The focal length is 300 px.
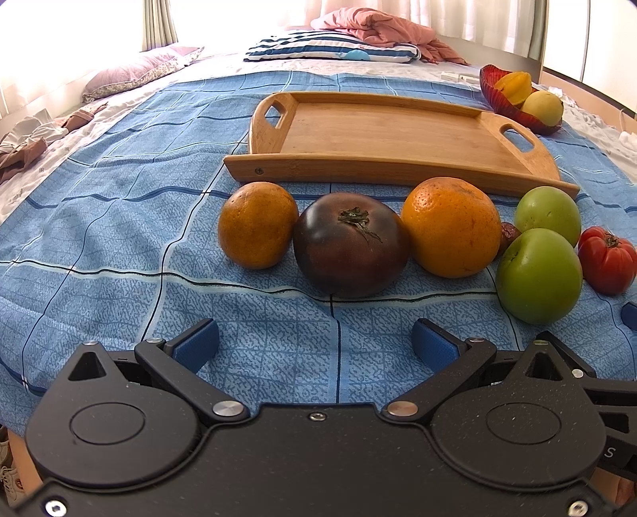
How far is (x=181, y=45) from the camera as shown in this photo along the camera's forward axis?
1254 mm

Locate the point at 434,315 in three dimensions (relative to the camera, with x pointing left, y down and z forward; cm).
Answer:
(-6.7, 3.7, 15.8)

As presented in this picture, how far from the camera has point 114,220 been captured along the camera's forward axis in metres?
0.224

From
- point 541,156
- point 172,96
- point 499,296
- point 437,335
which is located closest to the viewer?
point 437,335

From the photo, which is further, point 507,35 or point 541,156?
point 507,35

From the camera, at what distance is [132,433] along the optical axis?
0.145ft

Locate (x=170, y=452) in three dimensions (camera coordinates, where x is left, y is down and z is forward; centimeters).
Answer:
(2.8, 3.9, 4.2)

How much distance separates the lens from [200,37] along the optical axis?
133.8cm

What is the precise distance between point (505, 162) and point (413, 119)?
150 mm

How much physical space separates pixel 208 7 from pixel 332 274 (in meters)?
1.887

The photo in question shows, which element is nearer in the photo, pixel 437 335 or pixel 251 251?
pixel 437 335

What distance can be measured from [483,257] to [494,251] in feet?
0.035

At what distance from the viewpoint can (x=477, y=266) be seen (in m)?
0.158

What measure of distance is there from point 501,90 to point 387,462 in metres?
0.695

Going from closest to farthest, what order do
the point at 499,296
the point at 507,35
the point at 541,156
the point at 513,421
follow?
the point at 513,421 → the point at 499,296 → the point at 541,156 → the point at 507,35

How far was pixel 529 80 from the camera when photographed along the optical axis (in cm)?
45.0

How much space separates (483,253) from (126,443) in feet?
0.585

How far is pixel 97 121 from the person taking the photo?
20.35 inches

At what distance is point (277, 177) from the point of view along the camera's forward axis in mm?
263

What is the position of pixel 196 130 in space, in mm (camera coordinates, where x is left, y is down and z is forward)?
(171, -170, 372)

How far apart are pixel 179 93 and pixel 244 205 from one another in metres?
0.552

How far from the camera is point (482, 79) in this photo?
49.3cm

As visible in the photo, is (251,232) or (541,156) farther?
(541,156)
